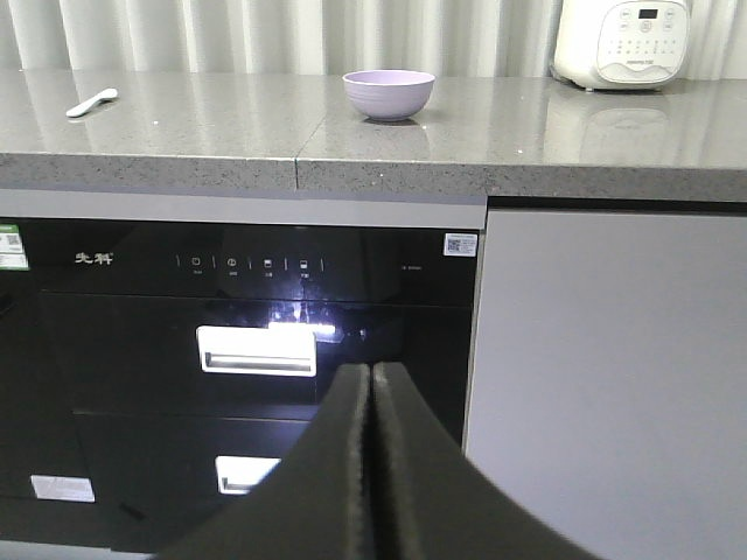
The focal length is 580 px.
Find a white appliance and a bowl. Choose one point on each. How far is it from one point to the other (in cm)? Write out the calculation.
White appliance: pixel (615, 46), depth: about 99.5 cm
Bowl: pixel (388, 96), depth: about 82.3 cm
Difference in the image plane: about 41.4 cm
Depth difference = 99.5 - 82.3 = 17.2 cm
Distance = sqrt(difference in the image plane^2 + depth difference^2) = sqrt(41.4^2 + 17.2^2) = 44.8 cm
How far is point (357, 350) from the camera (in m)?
0.81
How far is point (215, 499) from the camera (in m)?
0.99
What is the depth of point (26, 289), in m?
0.81
